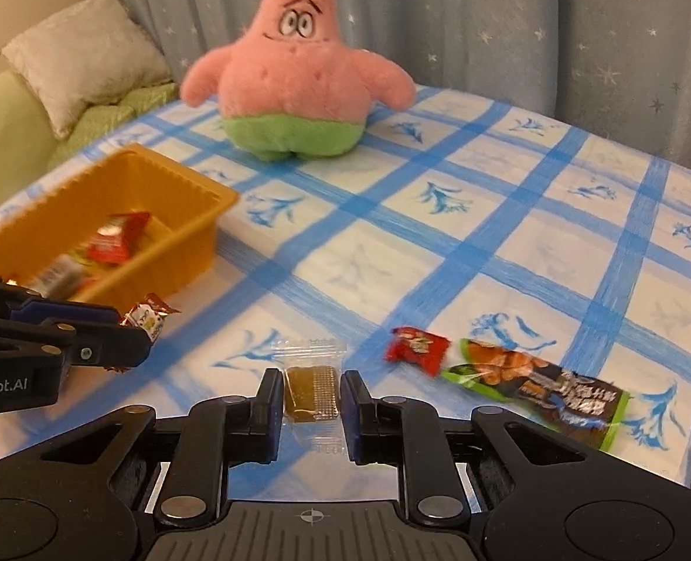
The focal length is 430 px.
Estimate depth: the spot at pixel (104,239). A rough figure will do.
36 cm.
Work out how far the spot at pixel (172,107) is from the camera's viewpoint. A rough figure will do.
Approximately 66 cm.
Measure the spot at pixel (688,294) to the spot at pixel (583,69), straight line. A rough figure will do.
Straight line: 39 cm.
